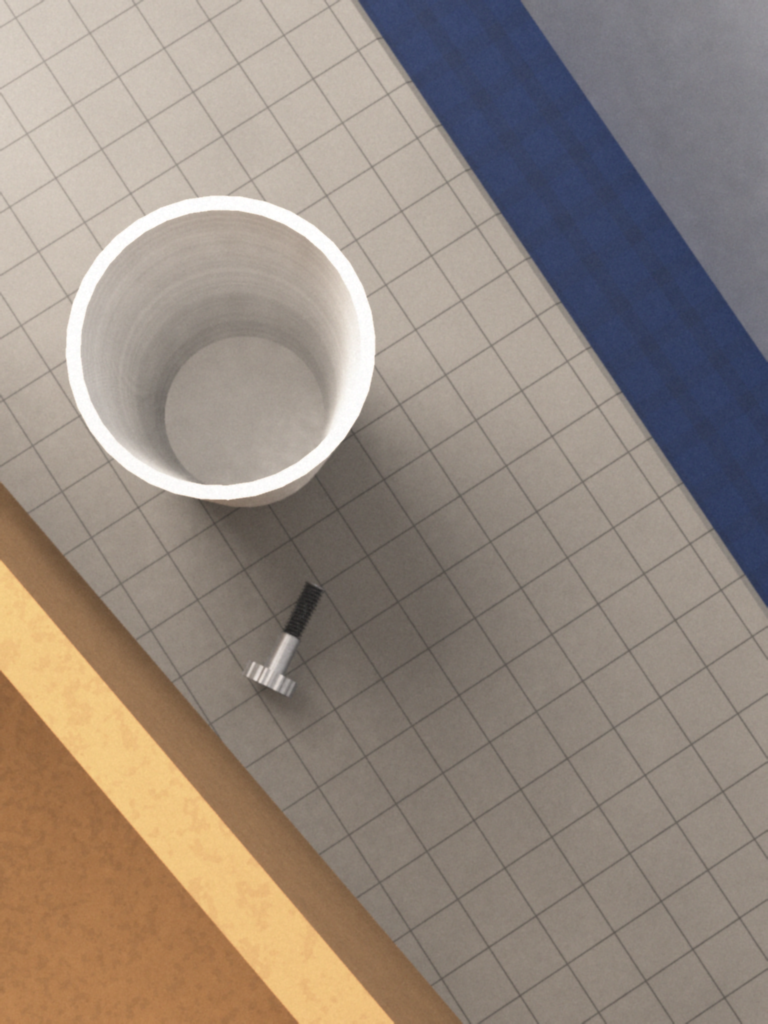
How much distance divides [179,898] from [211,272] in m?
0.162

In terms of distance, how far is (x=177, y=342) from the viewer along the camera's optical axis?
574 millimetres

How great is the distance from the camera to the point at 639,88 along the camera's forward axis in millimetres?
1161

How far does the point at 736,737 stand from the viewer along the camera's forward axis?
0.583 m

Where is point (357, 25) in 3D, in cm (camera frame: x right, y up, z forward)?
(-0.7, 13.3, 60.6)

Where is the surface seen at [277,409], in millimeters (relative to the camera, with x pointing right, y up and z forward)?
(-28, 27, 589)

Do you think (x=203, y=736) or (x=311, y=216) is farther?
(x=311, y=216)

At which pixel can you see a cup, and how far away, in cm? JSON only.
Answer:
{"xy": [221, 350], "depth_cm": 59.1}

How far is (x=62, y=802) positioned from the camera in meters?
0.577

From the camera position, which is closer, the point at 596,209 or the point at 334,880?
the point at 334,880

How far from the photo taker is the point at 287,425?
0.588m

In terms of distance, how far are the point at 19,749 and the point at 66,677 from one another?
0.221 m

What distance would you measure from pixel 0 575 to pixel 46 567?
0.105m

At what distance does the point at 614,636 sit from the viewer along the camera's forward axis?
23.07 inches

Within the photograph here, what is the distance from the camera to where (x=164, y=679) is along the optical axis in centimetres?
55.9

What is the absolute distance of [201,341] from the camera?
585 mm

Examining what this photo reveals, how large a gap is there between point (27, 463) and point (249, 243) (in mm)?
107
